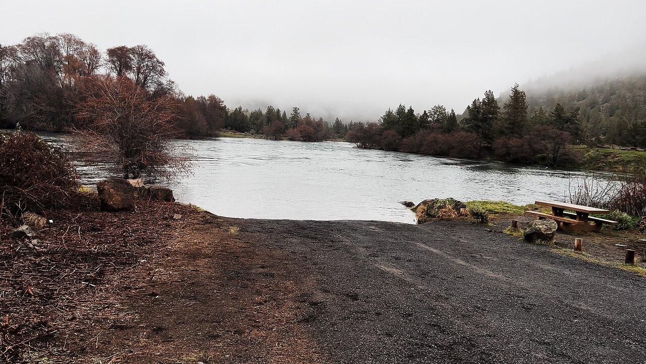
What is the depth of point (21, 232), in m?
5.789
